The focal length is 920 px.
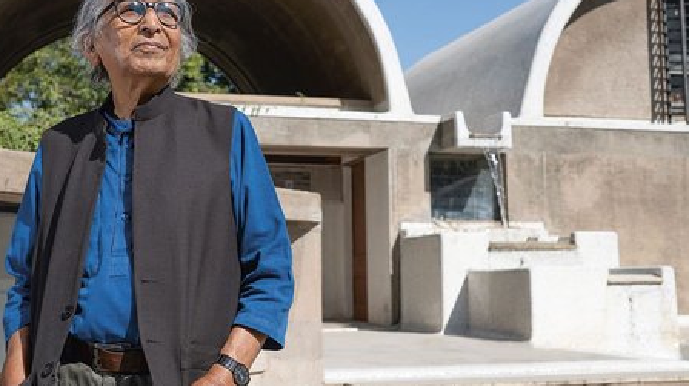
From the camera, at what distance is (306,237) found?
239 inches

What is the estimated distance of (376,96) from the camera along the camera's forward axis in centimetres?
1450

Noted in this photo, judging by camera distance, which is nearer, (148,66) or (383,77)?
(148,66)

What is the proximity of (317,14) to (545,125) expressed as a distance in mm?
4215

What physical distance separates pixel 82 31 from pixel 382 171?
11683mm

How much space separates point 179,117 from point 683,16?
49.8ft

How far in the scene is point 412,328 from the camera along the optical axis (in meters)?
13.2

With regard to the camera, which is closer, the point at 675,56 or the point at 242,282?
the point at 242,282

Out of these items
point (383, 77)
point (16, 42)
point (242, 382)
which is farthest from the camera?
point (16, 42)

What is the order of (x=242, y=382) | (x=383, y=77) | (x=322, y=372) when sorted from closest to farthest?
1. (x=242, y=382)
2. (x=322, y=372)
3. (x=383, y=77)

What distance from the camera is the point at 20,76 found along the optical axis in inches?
1057

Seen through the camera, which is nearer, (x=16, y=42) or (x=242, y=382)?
(x=242, y=382)

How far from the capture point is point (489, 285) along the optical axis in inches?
456

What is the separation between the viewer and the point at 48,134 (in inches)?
95.5

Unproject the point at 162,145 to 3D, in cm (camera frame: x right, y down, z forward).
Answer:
(-45, -12, 227)

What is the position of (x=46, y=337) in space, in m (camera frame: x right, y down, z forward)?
(-0.70, 0.34, 2.15)

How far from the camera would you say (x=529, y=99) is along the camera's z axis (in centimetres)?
1452

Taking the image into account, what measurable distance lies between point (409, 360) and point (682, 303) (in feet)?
26.7

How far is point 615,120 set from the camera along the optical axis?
50.7 ft

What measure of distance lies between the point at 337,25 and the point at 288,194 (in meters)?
9.61

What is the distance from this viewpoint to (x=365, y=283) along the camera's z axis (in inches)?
598

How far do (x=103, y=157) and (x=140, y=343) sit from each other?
51 centimetres

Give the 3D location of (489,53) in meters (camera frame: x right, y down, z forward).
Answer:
(2.68, -2.59, 16.91)
